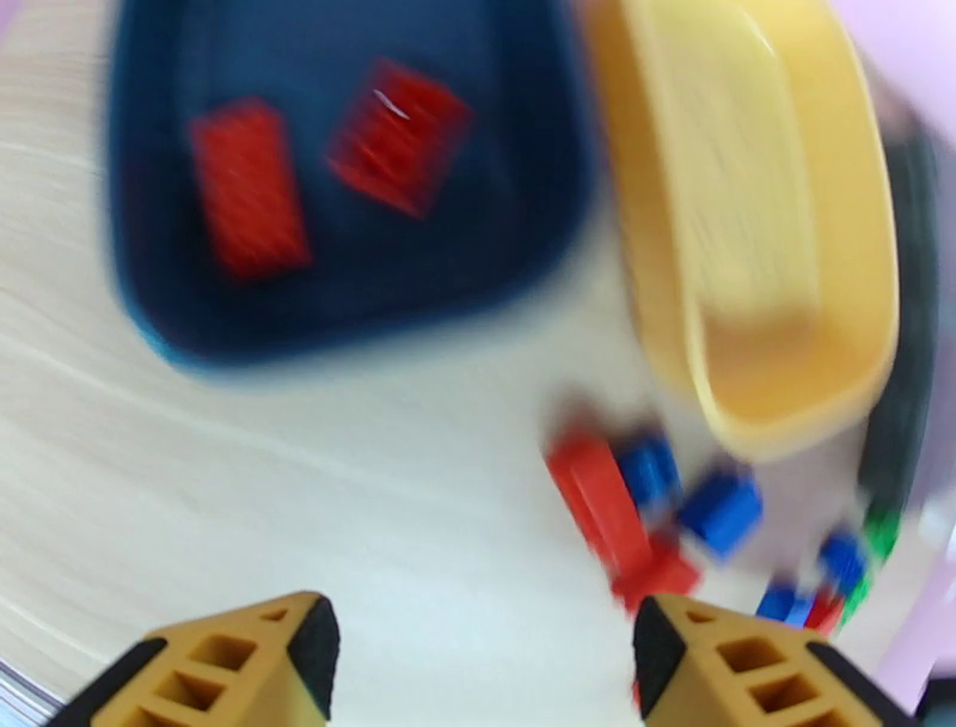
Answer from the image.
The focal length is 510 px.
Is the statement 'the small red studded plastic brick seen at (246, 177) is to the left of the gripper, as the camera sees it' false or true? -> true
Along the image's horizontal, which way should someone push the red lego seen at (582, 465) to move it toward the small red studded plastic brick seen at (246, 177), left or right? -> left
